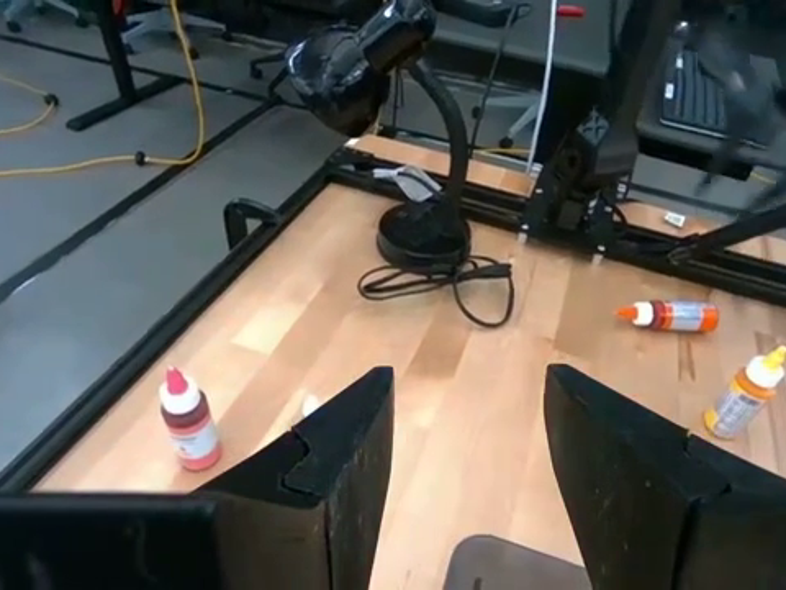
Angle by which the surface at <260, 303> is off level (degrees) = 0
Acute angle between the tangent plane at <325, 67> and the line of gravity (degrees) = 25
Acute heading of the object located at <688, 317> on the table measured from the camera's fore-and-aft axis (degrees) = 88
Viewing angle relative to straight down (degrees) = 47
